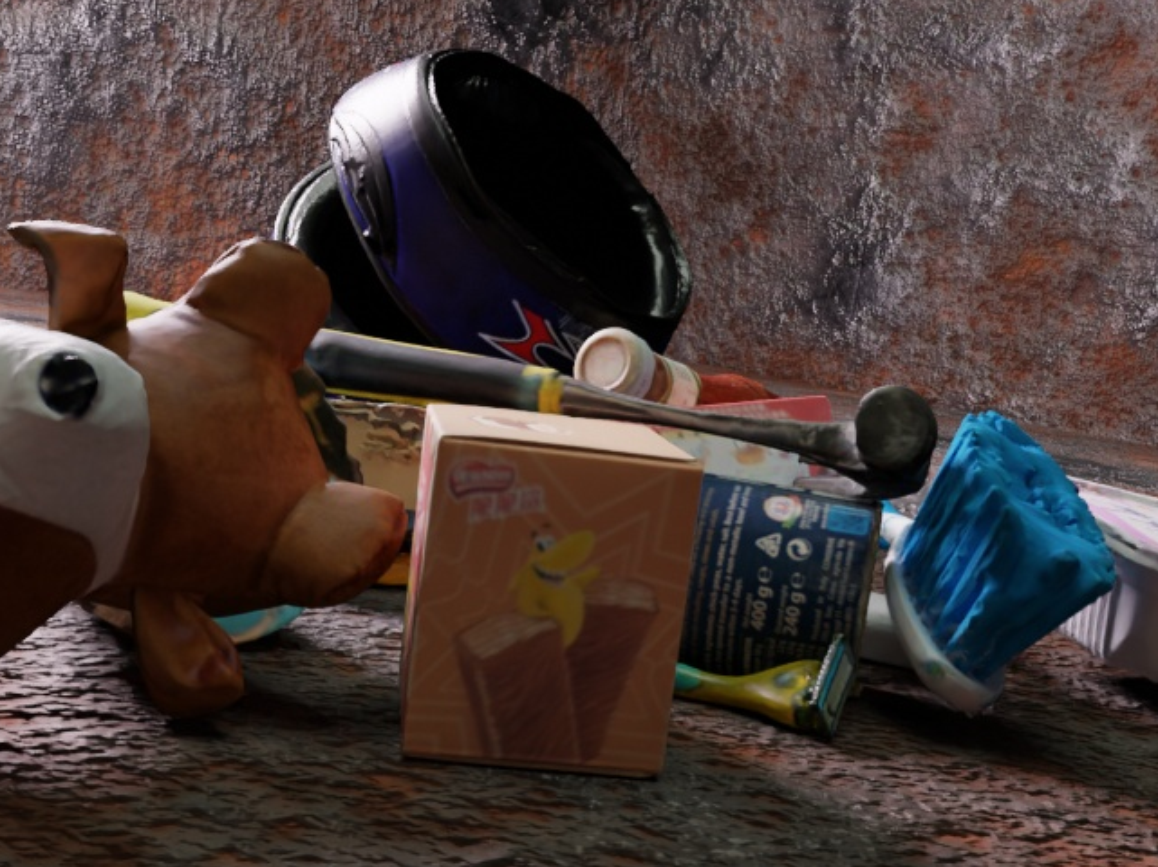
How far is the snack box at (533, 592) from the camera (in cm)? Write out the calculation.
Edge pixels: (566, 416), (531, 769)
Real size ≈ 10.9 cm
Apparent size = sqrt((566 - 531)^2 + (769 - 416)^2) = 355 px
Focal length ≈ 1660 px
Distance = focal length * real size / apparent size = 1660 * 10.9 / 355 = 51.0 cm
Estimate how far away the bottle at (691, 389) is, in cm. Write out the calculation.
Edge pixels: (587, 340), (831, 420)
Real size ≈ 12.1 cm
Apparent size = sqrt((831 - 587)^2 + (420 - 340)^2) = 257 px
Distance = focal length * real size / apparent size = 1660 * 12.1 / 257 = 78.2 cm
